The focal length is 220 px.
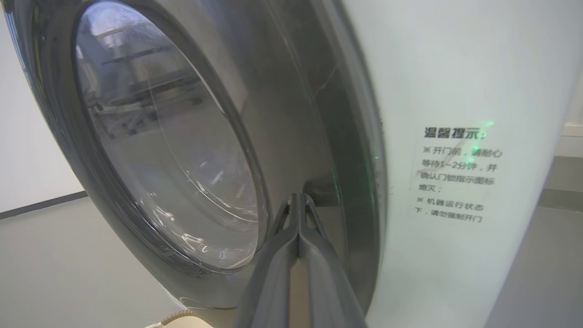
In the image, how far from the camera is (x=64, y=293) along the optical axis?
0.642 meters

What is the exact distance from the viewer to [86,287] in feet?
2.139

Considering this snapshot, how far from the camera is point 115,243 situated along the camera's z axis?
812 millimetres

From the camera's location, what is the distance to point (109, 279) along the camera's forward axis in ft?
2.190

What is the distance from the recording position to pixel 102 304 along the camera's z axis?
593mm

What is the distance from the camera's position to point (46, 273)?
72.1 cm

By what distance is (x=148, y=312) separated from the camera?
22.03 inches

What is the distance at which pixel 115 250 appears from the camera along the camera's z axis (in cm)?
78.2

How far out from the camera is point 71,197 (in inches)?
46.00
